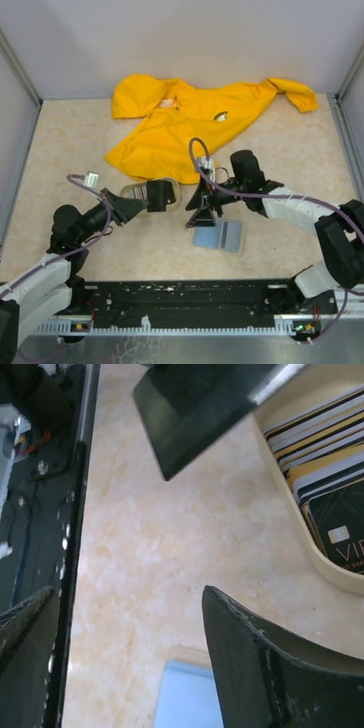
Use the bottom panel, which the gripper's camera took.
So is the dark card at column 197, row 402 left of the fingers, or right of them?
right
If the gripper moves 1 in in the direction it points, is it still short of the dark card at column 197, row 402, or not?
yes
